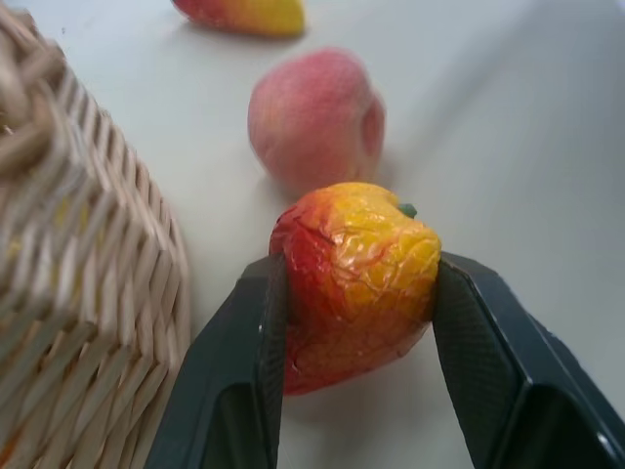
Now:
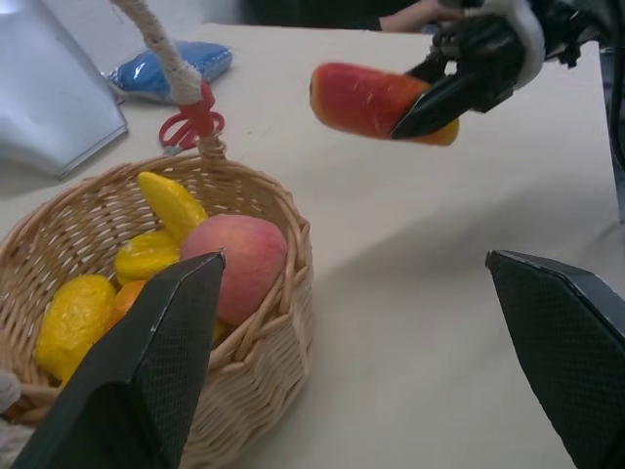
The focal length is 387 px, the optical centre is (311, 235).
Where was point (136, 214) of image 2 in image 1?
out of view
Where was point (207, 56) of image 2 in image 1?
out of view
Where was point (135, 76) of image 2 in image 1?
out of view
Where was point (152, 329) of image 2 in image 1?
on the gripper
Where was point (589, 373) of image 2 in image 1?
on the gripper
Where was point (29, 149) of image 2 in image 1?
out of view
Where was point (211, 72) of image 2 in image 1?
out of view
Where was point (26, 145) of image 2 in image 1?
out of view
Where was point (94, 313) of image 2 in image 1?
out of view
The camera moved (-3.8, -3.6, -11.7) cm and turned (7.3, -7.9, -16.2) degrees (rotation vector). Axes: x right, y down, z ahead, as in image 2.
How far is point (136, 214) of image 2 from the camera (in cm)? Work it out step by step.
Same point in image 1: out of view, so can't triangulate
Depth ≈ 30.4 cm
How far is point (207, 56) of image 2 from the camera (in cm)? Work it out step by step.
Same point in image 1: out of view, so can't triangulate
Depth ≈ 63.8 cm
